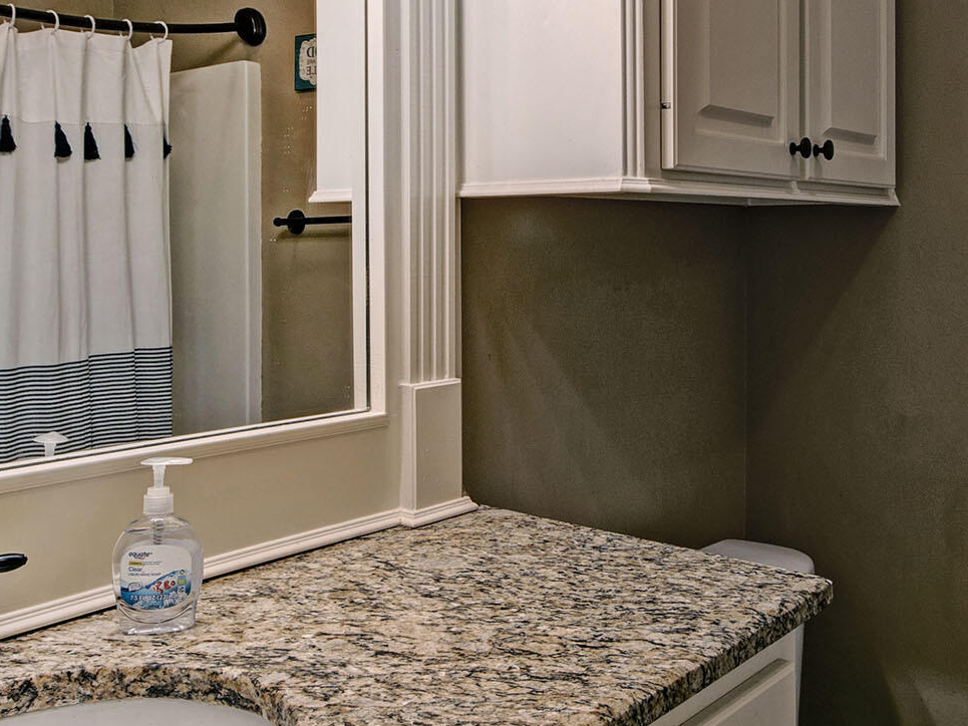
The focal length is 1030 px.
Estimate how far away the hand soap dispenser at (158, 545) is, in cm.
96.6
